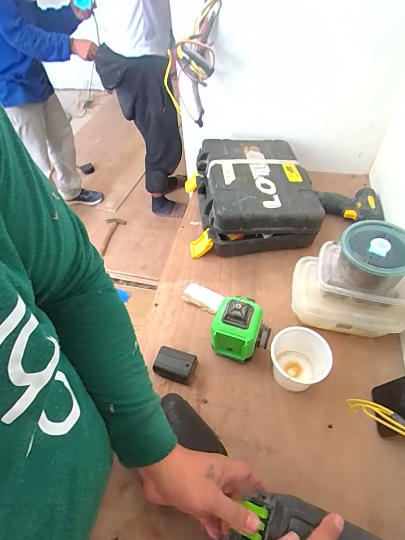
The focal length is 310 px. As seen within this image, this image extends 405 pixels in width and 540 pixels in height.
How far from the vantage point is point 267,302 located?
26.00 inches

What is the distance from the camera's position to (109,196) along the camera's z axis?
2180mm

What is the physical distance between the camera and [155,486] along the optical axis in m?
0.37

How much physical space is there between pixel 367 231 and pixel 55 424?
50.7 centimetres

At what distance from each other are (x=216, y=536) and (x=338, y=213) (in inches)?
27.42

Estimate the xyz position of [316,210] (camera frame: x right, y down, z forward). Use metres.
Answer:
(0.250, -0.130, 0.687)

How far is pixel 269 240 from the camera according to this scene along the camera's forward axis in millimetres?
716

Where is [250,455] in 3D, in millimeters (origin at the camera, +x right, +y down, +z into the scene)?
(77, 296, 501)

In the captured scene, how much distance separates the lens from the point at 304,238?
718 mm

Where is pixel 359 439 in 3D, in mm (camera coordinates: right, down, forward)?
(253, 272, 504)

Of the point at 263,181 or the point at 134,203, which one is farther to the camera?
the point at 134,203

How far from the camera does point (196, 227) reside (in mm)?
828

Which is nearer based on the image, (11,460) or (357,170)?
(11,460)

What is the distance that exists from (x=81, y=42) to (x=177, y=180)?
3.007 ft

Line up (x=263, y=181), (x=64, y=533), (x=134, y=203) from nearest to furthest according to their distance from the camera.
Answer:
(x=64, y=533) < (x=263, y=181) < (x=134, y=203)

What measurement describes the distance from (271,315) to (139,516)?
0.40m

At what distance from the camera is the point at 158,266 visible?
5.335ft

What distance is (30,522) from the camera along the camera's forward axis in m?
0.21

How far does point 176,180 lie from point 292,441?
1.84m

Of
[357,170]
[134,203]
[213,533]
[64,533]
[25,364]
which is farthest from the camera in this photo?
[134,203]

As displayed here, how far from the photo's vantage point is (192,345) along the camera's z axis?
0.62 metres

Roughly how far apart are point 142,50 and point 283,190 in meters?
0.91
